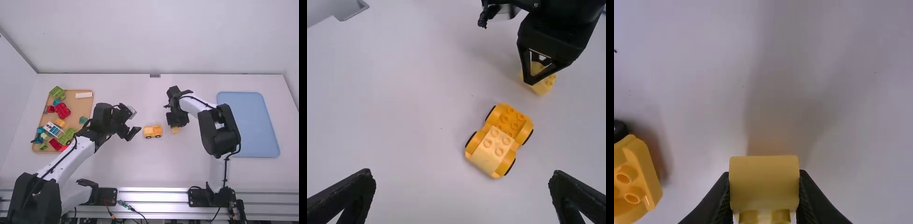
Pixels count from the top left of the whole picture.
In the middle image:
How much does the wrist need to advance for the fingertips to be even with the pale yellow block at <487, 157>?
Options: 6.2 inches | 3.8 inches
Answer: 3.8 inches
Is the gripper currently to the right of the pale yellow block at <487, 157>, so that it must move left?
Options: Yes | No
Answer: No
